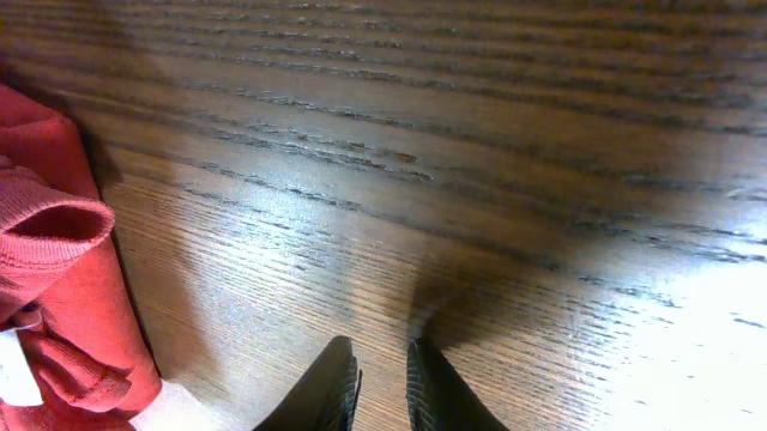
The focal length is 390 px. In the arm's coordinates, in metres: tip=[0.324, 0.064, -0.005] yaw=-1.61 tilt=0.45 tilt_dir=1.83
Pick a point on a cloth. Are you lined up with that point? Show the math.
Cloth: at (62, 287)
Spot straight below the gripper: (389, 338)
Offset right in the picture ≈ -0.113 m
Offset up in the picture ≈ -0.010 m (as if seen from straight overhead; perspective puts the point's pixel above the landing spot)
Picture right, in the arm's axes = (cos(yaw), sin(yaw)) = (cos(-1.61), sin(-1.61)) = (-0.039, -0.999)
Picture up, in the arm's axes = (-sin(yaw), cos(yaw)) = (0.999, -0.039)
Move = offset right × picture right + offset up × picture up = -0.113 × (-0.039, -0.999) + (-0.010) × (0.999, -0.039) = (-0.006, 0.113) m
Target = tip + move = (0.324, 0.064) + (-0.006, 0.113) = (0.318, 0.177) m
Distance to move = √((-0.006)² + 0.113²) = 0.113 m
Lined up (within 0.02 m)? 0.113 ≥ 0.02, so no
